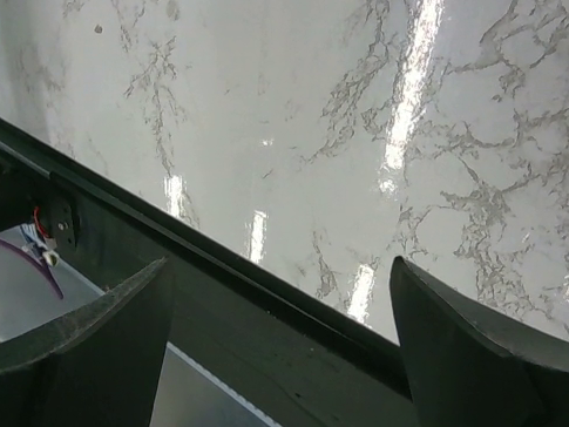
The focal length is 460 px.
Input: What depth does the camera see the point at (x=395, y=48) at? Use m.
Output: 0.228 meters, roughly.
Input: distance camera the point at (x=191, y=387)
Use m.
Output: Looks like 0.482 meters.
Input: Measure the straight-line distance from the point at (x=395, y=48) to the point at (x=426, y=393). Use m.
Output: That's roughly 0.172 meters.
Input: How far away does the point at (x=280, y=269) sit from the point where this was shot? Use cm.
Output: Approximately 33.9 centimeters.
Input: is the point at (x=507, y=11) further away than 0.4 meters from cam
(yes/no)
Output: No
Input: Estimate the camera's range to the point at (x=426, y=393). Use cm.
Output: Looks like 11.4 centimeters.
